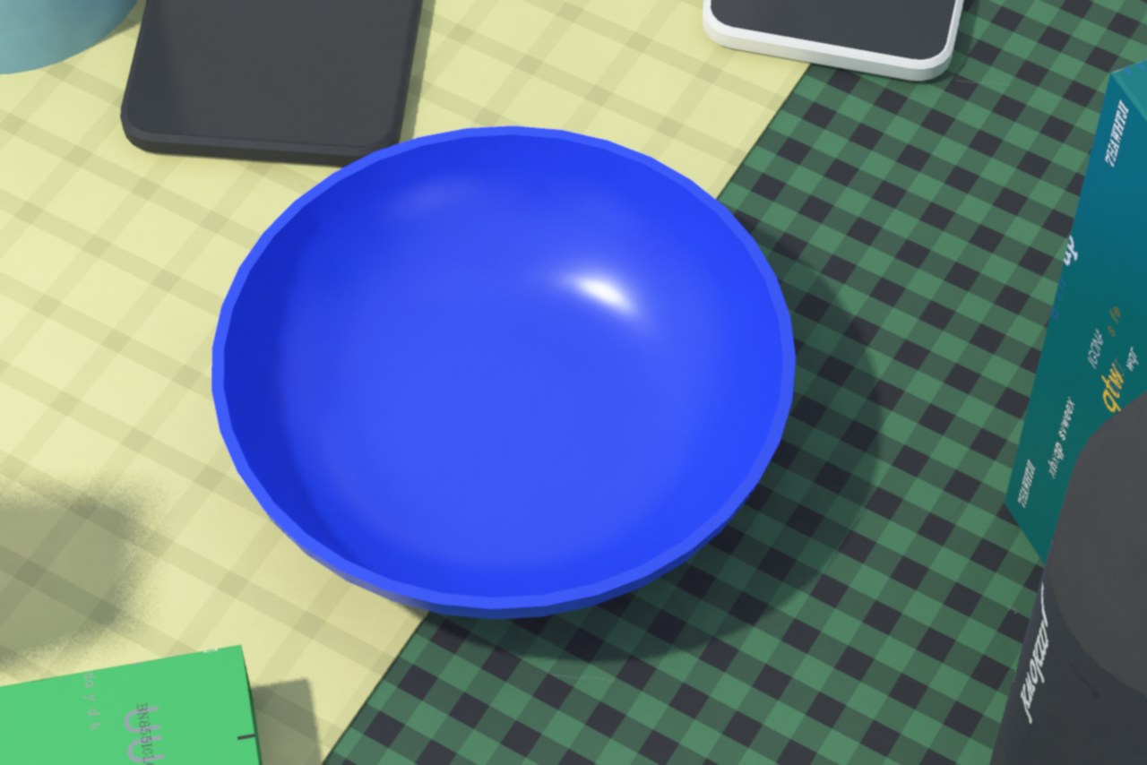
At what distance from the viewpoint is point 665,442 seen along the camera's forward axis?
0.688m

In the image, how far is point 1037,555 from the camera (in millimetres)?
677

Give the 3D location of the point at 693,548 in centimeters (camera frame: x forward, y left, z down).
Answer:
(63.3, -2.8, 3.9)

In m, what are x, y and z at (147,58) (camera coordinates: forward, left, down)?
(0.756, 0.119, -0.091)

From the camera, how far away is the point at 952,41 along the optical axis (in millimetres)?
760

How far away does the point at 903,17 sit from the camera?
2.504 feet

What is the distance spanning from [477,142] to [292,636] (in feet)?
0.453

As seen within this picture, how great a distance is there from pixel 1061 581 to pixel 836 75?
0.264 m

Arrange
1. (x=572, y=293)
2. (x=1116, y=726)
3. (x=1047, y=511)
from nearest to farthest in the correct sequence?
(x=1116, y=726) → (x=1047, y=511) → (x=572, y=293)

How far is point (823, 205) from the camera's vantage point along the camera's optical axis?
2.421 feet

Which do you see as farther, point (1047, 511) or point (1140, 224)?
point (1047, 511)

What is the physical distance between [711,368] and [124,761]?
181 mm

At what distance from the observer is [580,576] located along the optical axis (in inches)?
25.95

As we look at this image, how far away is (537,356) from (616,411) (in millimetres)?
27

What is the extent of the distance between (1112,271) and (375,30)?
262 millimetres

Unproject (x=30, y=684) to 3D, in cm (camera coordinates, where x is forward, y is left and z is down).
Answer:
(62.8, 12.6, 7.0)

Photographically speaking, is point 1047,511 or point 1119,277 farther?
point 1047,511

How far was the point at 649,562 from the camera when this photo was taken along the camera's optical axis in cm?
63.1

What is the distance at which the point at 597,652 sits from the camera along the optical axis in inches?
26.06

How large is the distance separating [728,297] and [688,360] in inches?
0.76

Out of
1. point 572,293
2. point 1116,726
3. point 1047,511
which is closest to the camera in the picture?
point 1116,726

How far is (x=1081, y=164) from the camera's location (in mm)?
746

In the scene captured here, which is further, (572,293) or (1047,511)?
(572,293)
